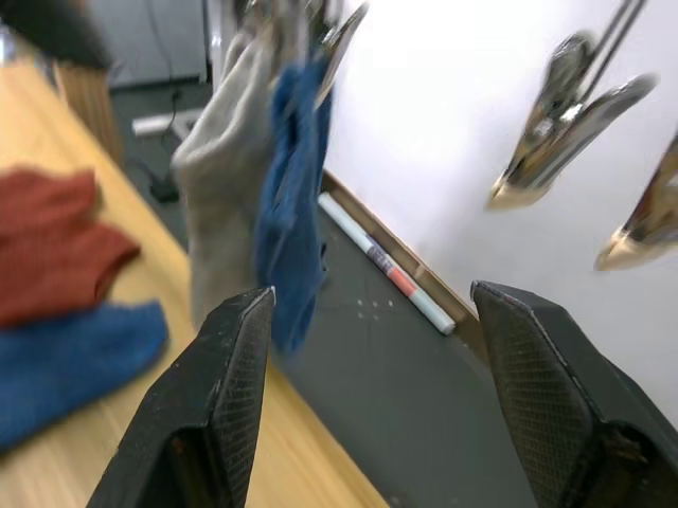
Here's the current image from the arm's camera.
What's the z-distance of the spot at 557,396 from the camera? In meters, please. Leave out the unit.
0.065
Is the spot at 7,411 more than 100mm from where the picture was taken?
Yes.
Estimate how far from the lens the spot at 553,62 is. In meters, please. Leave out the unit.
0.158
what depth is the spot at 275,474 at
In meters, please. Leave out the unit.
0.256
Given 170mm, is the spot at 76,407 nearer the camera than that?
No.
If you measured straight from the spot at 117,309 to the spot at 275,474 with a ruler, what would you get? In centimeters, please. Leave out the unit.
16.2
